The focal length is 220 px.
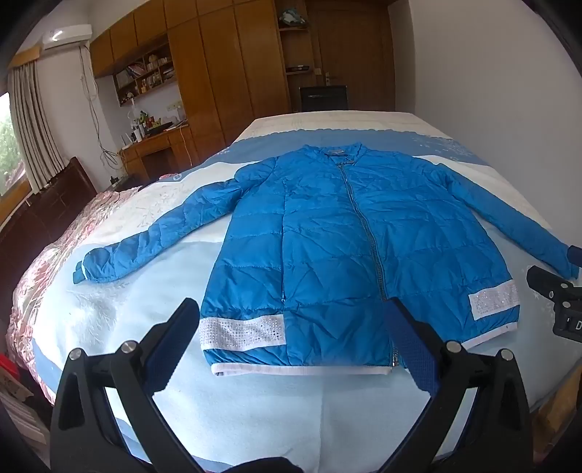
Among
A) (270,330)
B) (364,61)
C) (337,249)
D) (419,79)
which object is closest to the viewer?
(270,330)

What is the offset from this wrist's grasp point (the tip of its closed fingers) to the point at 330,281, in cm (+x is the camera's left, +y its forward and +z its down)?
(-4.6, 13.1, 1.6)

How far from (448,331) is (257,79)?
2334 mm

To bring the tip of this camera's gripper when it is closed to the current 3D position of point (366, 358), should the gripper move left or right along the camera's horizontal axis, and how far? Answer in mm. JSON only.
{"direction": "right", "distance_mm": 74}

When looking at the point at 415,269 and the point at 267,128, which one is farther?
the point at 267,128

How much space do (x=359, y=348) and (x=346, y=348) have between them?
1.4cm

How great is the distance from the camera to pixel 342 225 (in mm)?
331

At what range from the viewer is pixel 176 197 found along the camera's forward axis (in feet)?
1.768

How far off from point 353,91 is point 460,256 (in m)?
2.853

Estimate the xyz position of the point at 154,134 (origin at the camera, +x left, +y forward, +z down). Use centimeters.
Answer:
(169.9, 216.5, -129.2)

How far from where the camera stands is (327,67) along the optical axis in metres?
2.123

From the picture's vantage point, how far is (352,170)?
1.621 feet

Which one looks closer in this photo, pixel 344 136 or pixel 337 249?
pixel 337 249

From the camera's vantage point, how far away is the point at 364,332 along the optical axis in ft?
0.680

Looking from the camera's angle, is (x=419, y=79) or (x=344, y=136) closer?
(x=344, y=136)

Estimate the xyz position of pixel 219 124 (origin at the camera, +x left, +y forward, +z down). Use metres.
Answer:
(0.769, 2.061, -1.210)

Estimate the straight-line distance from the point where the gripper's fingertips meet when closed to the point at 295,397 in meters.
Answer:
0.136

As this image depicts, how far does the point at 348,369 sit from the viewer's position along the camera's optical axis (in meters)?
0.189

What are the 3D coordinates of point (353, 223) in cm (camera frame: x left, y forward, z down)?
(-9.2, 33.1, -2.2)

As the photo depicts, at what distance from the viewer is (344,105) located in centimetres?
177.8

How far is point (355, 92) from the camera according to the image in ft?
7.661

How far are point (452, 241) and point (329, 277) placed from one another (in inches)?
8.02

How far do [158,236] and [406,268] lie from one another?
450 mm

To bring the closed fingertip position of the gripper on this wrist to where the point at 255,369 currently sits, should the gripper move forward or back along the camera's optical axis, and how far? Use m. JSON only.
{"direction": "forward", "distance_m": 0.062}

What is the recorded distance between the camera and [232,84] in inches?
70.04

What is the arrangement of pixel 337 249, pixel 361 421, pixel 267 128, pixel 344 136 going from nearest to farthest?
1. pixel 361 421
2. pixel 337 249
3. pixel 344 136
4. pixel 267 128

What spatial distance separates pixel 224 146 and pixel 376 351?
246.2cm
